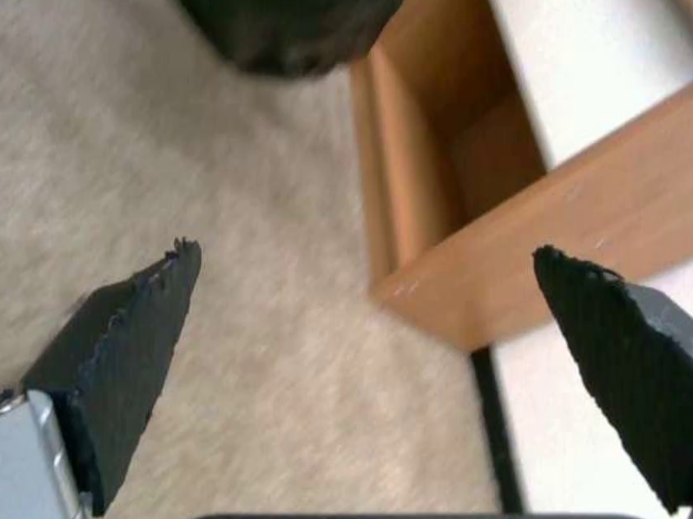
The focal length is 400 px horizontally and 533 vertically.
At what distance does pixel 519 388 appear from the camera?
0.758 metres

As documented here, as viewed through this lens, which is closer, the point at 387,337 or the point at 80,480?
the point at 80,480

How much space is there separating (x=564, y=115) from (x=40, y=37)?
531 mm

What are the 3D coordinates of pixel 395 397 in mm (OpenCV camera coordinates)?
(69, 149, 581)

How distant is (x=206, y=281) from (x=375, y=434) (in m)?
0.267

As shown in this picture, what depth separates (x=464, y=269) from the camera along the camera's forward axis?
1.905 feet

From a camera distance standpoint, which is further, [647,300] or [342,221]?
[342,221]

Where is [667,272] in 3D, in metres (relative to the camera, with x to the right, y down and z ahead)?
(0.508, 0.015, 0.645)

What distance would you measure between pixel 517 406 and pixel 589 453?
126mm

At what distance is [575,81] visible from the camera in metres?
0.467

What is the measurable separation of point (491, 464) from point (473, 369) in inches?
5.46

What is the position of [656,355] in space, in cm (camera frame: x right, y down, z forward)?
(6.2, 1.4, 8.1)

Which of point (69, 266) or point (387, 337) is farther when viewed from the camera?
point (387, 337)

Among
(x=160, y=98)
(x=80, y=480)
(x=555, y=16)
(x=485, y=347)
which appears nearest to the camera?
(x=80, y=480)

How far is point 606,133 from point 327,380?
1.212 feet

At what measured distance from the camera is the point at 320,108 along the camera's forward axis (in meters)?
0.668

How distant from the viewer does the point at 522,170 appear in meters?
0.842

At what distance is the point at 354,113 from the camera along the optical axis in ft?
2.453

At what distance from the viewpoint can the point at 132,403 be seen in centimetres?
8.1

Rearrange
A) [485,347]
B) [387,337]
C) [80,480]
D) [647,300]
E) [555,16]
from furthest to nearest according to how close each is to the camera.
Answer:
[485,347], [387,337], [555,16], [647,300], [80,480]

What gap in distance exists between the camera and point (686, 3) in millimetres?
403

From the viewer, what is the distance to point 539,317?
2.383 ft

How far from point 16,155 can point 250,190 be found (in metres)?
0.229
